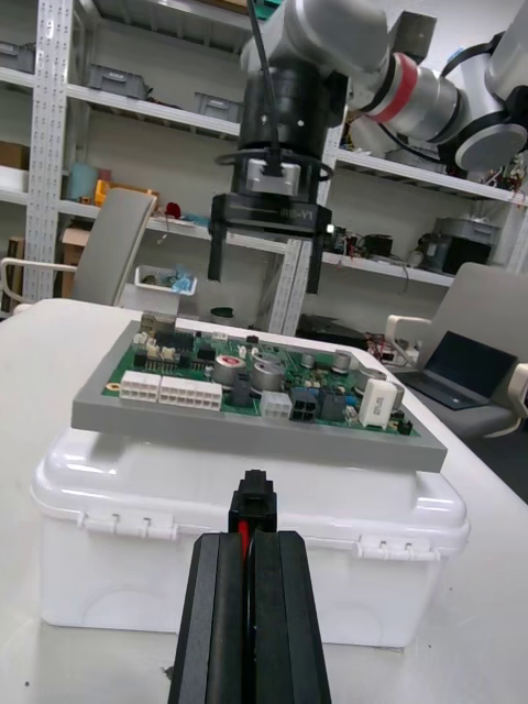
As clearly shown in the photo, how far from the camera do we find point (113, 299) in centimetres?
108.9

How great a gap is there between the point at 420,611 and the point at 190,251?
272.5cm

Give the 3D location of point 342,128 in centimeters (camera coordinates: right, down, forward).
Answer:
(48.1, -129.9, 250.4)

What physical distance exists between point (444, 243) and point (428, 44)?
3.762ft

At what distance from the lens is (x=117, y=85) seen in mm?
2109

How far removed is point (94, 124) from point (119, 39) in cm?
49.0

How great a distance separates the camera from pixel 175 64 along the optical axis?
2536mm

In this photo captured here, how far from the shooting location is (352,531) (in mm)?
244

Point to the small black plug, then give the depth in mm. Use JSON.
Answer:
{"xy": [253, 509], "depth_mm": 124}

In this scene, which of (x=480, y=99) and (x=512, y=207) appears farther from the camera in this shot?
(x=512, y=207)

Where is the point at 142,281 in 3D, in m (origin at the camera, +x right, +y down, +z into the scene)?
(-0.738, -0.435, 2.707)

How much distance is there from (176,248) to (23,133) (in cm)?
103.3

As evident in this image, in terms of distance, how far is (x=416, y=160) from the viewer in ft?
8.418

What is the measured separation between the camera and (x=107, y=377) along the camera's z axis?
240 millimetres

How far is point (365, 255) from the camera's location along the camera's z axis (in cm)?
288.3

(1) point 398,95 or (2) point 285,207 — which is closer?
(2) point 285,207

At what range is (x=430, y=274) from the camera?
2.818 metres

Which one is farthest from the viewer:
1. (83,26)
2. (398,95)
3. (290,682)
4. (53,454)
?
(83,26)
